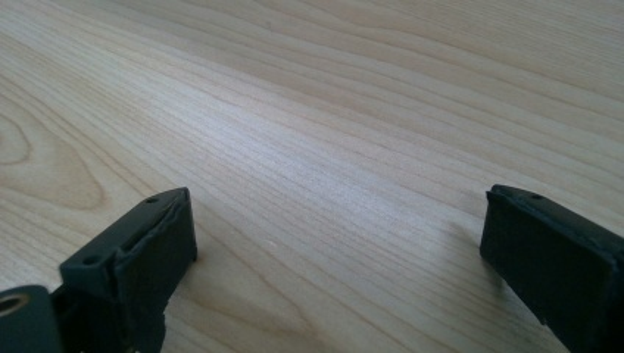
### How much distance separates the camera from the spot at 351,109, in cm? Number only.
12.7

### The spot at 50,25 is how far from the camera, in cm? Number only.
15.0

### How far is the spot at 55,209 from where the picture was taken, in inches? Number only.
4.2

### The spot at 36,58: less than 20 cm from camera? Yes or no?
Yes.

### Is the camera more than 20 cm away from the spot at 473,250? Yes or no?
No.

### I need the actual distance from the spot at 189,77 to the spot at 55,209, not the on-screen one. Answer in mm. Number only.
69

